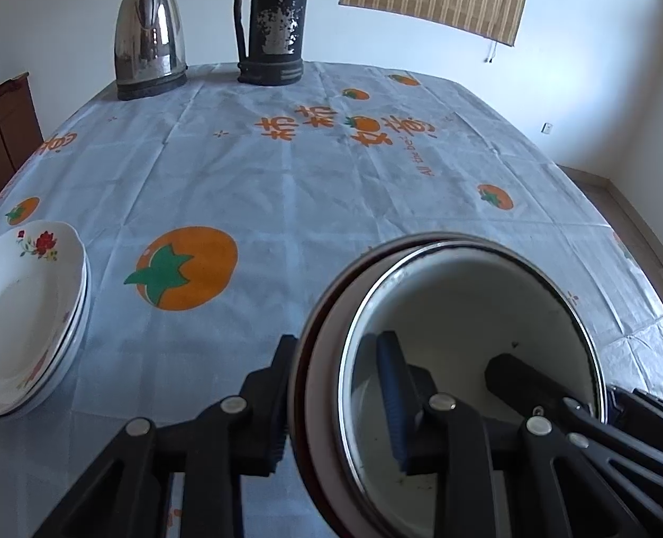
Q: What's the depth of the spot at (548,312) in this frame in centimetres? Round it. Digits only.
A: 11
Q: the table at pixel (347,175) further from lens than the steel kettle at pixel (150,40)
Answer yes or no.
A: no
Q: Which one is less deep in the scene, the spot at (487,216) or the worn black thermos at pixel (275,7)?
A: spot at (487,216)
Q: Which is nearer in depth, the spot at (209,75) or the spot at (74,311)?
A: spot at (74,311)
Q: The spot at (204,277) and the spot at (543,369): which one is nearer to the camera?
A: spot at (543,369)
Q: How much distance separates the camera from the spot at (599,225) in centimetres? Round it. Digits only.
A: 37
